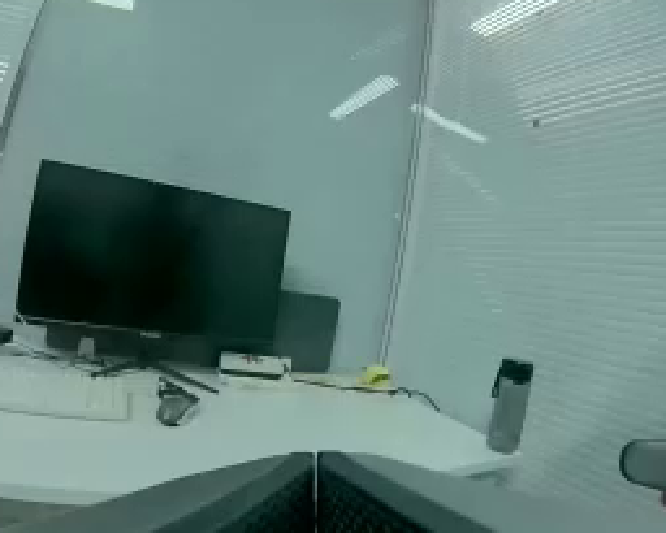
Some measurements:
Question: How much distance separates the camera from the mouse at pixel (173, 409)? In inches, please.
Answer: About 25.9 inches.

Question: If I'm looking through this camera, how far away is point (76, 425)? In inches, please.
Answer: About 21.7 inches.

Question: From where the camera is, is the black monitor at pixel (157, 263) the more distant one compared to point (248, 14)? Yes or no?
Answer: No.

Question: Distance of point (232, 144) from the lens? In inches, please.
Answer: About 42.5 inches.

Question: Kindly provide the distance between the black monitor at pixel (157, 263) and the mouse at pixel (173, 409). In inches, please.
Answer: About 13.8 inches.

Question: Tell me the distance from the viewpoint to point (482, 425). In inches, please.
Answer: About 37.3 inches.

Question: Compare the depth of point (126, 19) and point (438, 217). Which is farther?
Answer: Point (438, 217).

